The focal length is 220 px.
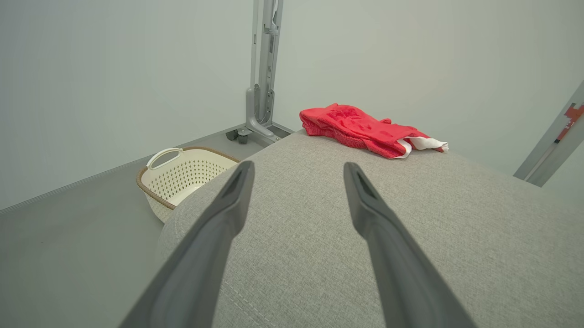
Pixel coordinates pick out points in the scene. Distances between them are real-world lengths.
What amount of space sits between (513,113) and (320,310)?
2.566ft

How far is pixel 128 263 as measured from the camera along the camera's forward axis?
50.3 centimetres

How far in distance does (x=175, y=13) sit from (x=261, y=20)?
13.19 inches

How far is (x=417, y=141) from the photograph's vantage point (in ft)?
1.370

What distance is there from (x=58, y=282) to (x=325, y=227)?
59.9 centimetres

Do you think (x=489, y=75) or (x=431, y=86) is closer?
(x=489, y=75)

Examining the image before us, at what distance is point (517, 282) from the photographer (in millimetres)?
217

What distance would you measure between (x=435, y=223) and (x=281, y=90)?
35.14 inches

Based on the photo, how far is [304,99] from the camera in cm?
98.9

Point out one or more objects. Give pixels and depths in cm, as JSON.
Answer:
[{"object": "garment", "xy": [361, 130], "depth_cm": 44.1}]

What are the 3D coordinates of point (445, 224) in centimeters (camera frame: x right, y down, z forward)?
(19.2, 8.7, 27.3)

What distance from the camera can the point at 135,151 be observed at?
0.708 m

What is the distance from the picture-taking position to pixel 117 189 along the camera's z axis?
683 mm

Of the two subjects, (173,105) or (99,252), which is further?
(173,105)

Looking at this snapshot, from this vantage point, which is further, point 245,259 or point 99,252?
point 99,252

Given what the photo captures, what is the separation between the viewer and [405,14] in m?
0.674

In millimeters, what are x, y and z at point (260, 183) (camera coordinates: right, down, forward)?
(-44, 38, 311)

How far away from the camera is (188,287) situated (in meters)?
0.058
